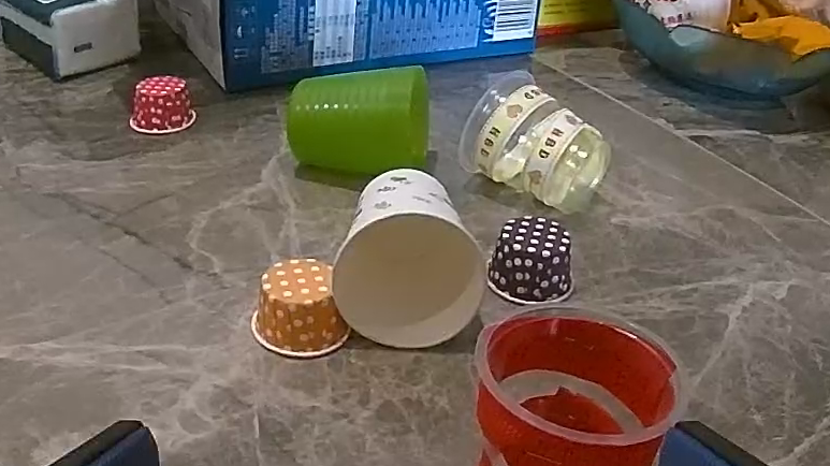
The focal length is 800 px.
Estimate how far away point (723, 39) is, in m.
0.61
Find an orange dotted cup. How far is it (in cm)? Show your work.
Pixel: (296, 320)
Edge pixels: (278, 262), (309, 357)
Apparent size = sqrt((309 - 278)^2 + (357 - 262)^2) = 100 px
Real size ≈ 4.7 cm
Distance from the camera = focal length * real size / apparent size = 800 * 4.7 / 100 = 37.6 cm
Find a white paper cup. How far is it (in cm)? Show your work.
Pixel: (409, 272)
Edge pixels: (347, 235), (482, 291)
Apparent size = sqrt((482 - 347)^2 + (291 - 235)^2) = 146 px
Real size ≈ 6.8 cm
Distance from the camera = focal length * real size / apparent size = 800 * 6.8 / 146 = 37.3 cm
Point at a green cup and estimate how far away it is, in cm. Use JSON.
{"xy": [362, 121], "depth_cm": 47.9}
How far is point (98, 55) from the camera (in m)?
0.64
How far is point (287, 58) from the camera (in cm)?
62.7
